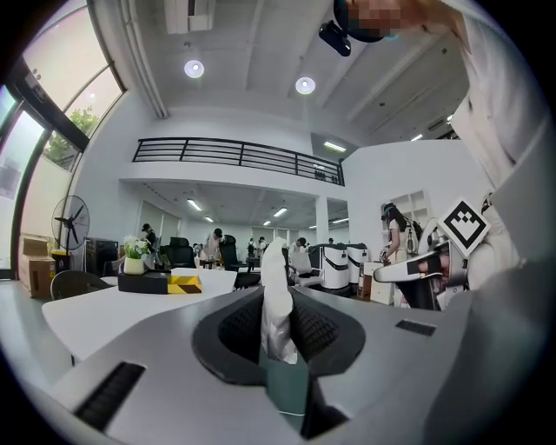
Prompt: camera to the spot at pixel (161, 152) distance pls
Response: 8.3 ft

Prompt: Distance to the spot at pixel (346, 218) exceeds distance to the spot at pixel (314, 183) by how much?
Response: 7.8 ft

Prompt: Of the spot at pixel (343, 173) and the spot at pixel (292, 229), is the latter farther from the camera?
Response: yes

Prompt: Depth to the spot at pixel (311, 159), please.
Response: 11.9 ft

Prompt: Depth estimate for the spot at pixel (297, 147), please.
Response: 12.1 ft

